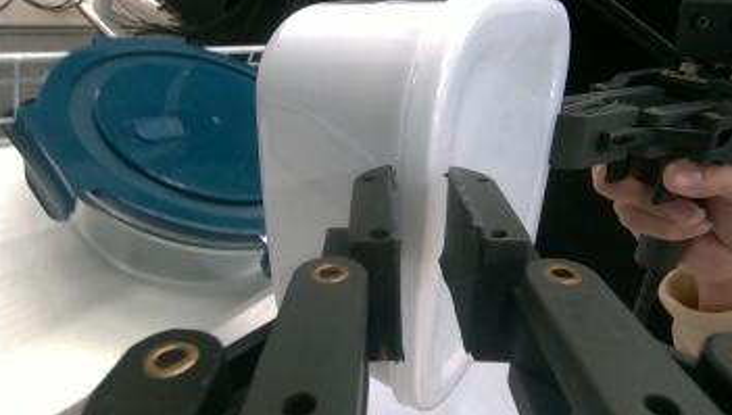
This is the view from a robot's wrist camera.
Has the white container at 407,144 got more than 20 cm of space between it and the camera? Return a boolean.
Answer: false
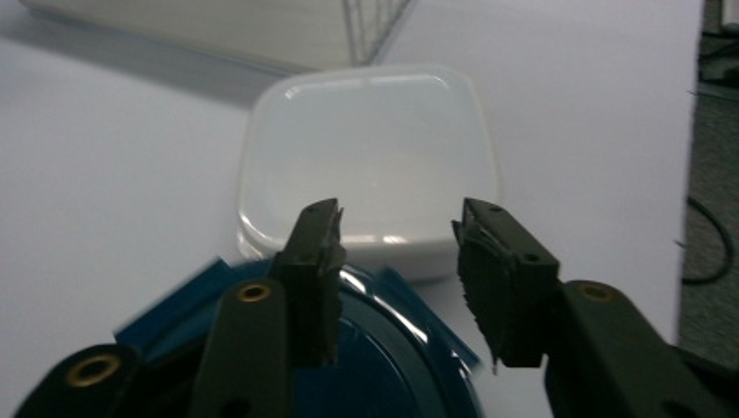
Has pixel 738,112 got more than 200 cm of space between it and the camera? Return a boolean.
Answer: false
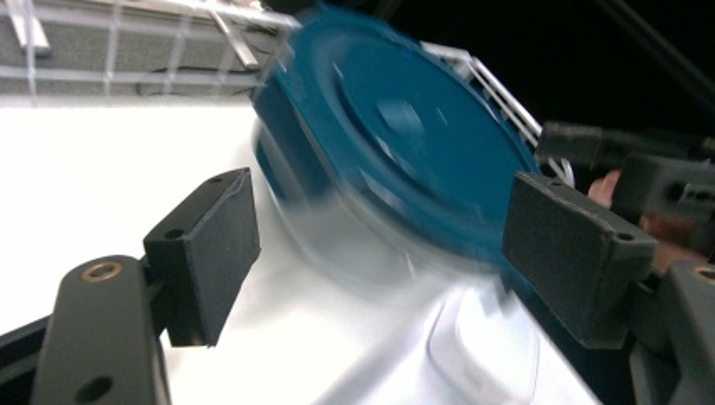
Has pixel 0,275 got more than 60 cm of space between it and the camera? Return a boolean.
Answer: false
